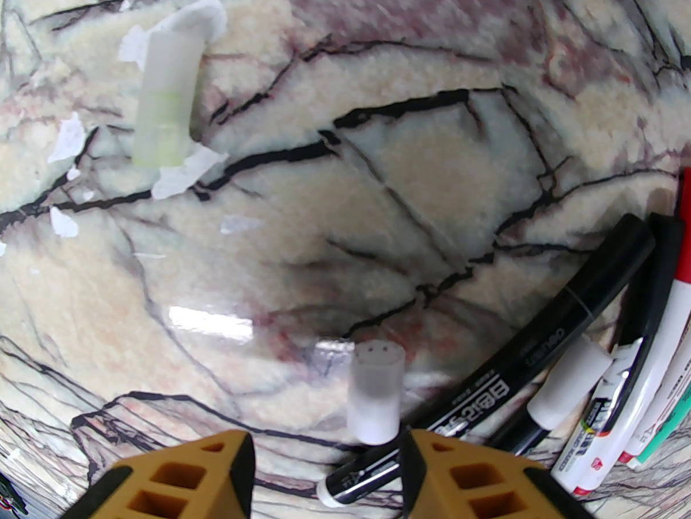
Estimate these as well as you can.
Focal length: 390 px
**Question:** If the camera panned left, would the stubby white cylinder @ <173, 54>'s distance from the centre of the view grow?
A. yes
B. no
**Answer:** B.

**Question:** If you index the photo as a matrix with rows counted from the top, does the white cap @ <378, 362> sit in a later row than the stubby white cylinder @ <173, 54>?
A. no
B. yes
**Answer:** B.

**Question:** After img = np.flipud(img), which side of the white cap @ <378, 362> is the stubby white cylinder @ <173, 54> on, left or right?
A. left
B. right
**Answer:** A.

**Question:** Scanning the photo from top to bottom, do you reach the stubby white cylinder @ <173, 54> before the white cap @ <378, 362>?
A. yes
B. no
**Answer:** A.

